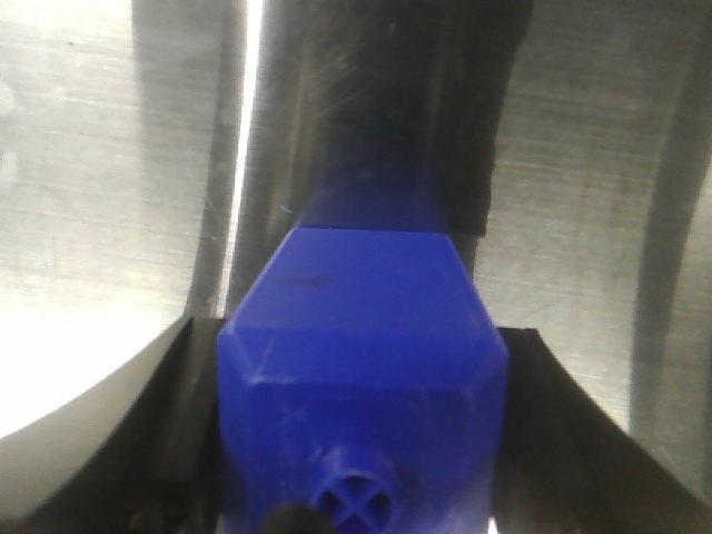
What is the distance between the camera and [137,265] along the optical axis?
6.20 inches

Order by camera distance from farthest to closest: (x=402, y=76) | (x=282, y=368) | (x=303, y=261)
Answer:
(x=402, y=76)
(x=303, y=261)
(x=282, y=368)

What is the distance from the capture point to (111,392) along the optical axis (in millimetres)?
83

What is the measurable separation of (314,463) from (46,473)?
0.03 meters

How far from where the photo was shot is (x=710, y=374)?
0.15 meters

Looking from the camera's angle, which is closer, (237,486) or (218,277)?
(237,486)

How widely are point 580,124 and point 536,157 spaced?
0.51 inches

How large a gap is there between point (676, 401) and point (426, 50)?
120 millimetres

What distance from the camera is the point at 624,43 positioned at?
13.6 centimetres

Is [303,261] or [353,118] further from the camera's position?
[353,118]

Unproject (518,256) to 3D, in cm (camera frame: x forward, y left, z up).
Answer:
(15.0, -4.8, -0.4)

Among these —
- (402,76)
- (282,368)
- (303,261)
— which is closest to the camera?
(282,368)

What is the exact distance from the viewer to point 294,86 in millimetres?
143

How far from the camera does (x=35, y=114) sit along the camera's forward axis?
0.15m

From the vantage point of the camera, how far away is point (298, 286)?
0.336 feet

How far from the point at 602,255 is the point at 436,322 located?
0.272 ft

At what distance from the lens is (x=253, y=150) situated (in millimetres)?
148

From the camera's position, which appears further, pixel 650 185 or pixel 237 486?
pixel 650 185

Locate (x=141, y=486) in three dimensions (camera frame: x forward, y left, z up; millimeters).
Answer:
(73, 26, -32)

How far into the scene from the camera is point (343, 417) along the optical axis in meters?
0.08

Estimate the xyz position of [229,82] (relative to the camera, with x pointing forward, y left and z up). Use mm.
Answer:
(144, 29, 42)

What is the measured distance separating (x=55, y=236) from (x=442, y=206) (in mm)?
109

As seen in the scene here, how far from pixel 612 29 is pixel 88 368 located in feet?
0.56
